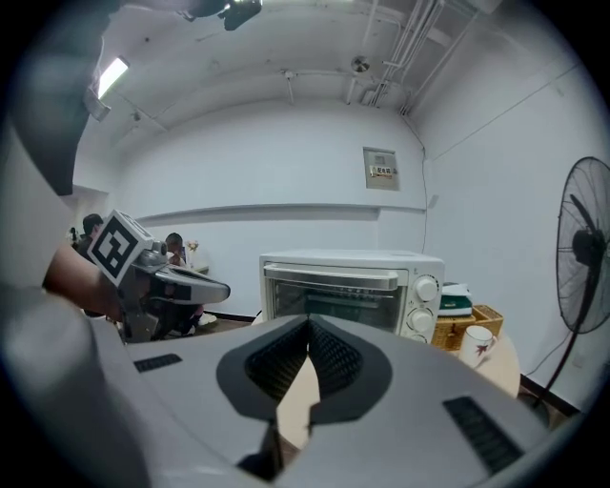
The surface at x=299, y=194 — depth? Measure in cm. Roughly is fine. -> 158 cm
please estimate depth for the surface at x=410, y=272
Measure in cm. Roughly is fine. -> 23 cm
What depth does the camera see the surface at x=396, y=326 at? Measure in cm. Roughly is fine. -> 25 cm
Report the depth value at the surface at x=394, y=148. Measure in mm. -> 1536 mm
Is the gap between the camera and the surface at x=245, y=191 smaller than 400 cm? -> yep
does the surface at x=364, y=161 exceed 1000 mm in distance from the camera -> yep
